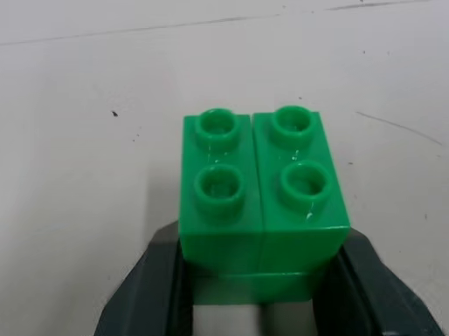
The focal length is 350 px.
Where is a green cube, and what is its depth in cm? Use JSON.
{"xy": [265, 201], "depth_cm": 6.9}
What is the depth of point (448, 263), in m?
0.10
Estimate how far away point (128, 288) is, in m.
0.07
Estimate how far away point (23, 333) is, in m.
0.09
